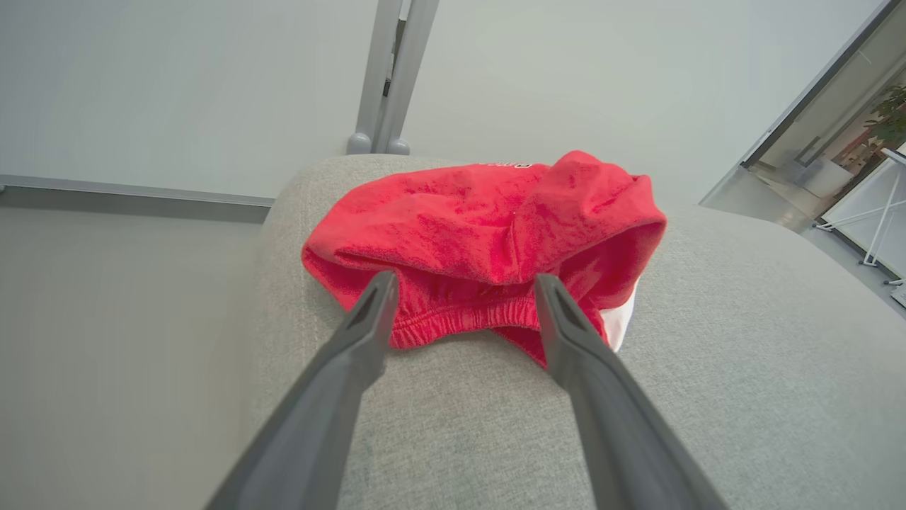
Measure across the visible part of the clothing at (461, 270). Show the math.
Real span ≈ 18.4 cm
Endpoints: (325, 287), (655, 246)
Apparent span = √((655 − 325)² + (287 − 246)²) = 333 px
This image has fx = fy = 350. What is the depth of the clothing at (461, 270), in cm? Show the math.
Depth = focal length × real span ÷ apparent span = 350 × 18.4 ÷ 333 = 19.3 cm
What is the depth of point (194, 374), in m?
0.46
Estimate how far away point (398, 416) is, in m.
0.18
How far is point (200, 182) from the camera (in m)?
0.59
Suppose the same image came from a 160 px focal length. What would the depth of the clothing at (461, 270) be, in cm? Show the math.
Depth = focal length × real span ÷ apparent span = 160 × 18.4 ÷ 333 = 8.8 cm
